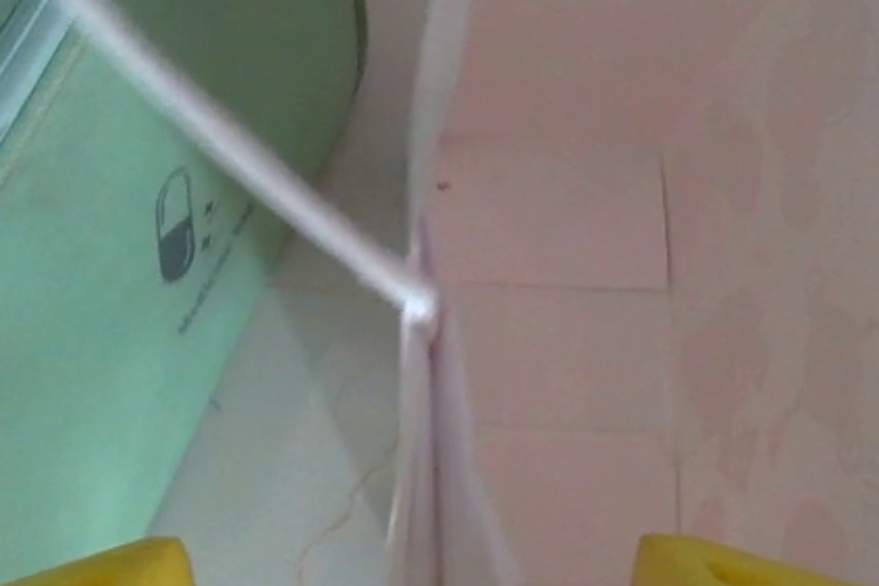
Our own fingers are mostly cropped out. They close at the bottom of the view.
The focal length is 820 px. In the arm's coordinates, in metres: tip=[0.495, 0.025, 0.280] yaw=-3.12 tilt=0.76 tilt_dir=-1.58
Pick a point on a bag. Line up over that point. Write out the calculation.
Bag: pixel (19, 381)
Spot straight below the gripper: (408, 573)
Gap right in the image: about -0.086 m
Gap up in the image: about 0.039 m
Image right, in the arm's axes = (cos(yaw), sin(yaw)) = (cos(-3.12), sin(-3.12)) = (-1.000, -0.022)
Image up, in the arm's axes = (-sin(yaw), cos(yaw)) = (0.022, -1.000)
Move = gap right * image right + gap up * image up = -0.086 * (-1.000, -0.022) + 0.039 * (0.022, -1.000) = (0.087, -0.037) m
Goal = tip + move = (0.495, 0.025) + (0.087, -0.037) = (0.582, -0.012) m
Length of the move = sqrt(0.087^2 + (-0.037)^2) = 0.095 m
Already lined up (within 0.02 m)? 0.095 >= 0.02, so no
